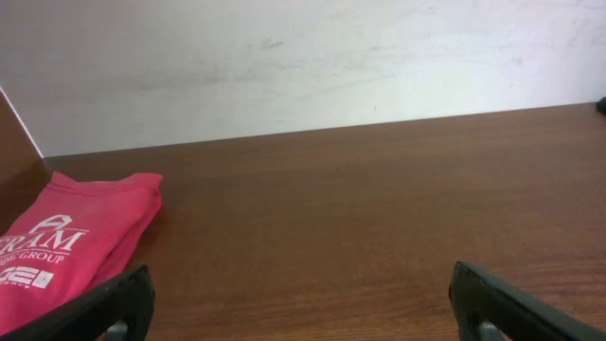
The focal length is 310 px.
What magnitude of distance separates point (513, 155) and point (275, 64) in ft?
1.380

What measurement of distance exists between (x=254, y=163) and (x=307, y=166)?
9.4 centimetres

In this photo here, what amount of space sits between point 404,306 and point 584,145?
0.432 metres

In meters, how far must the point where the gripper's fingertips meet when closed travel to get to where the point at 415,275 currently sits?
0.236

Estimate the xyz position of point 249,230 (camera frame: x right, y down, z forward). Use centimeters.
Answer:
(-6.6, 7.2, 37.4)

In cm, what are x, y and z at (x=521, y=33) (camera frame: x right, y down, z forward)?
(39.2, -24.8, 54.7)

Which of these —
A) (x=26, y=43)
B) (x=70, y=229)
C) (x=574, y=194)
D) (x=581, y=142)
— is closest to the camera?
(x=70, y=229)

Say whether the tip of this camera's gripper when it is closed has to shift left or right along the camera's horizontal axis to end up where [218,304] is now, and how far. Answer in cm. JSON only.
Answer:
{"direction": "left", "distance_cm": 7.9}

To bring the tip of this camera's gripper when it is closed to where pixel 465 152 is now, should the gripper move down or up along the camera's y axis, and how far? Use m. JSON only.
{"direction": "up", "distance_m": 0.064}

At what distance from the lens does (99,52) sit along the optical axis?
1.781 ft

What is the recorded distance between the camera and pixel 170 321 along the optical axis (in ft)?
0.906

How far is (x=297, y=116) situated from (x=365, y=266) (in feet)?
1.221

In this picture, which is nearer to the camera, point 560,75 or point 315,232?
point 315,232

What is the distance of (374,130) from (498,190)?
251 mm

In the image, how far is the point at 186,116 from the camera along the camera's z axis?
604 millimetres

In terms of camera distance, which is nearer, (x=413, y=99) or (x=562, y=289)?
(x=562, y=289)

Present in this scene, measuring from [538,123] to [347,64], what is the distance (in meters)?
0.360

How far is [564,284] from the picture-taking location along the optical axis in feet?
0.885

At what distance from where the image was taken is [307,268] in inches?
12.41

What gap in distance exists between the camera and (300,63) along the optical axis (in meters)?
0.562

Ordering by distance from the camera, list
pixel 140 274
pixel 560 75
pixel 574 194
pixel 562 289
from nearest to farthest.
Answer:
pixel 140 274
pixel 562 289
pixel 574 194
pixel 560 75

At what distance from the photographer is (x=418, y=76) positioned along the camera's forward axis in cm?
58.0

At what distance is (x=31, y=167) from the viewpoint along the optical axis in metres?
0.604

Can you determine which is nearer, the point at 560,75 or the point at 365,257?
the point at 365,257

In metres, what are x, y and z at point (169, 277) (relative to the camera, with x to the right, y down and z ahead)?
(-0.141, 0.112, 0.323)

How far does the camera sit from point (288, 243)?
34.8 centimetres

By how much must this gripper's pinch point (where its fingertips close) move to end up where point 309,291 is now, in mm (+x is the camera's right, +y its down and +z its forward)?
(6, 80, 196)
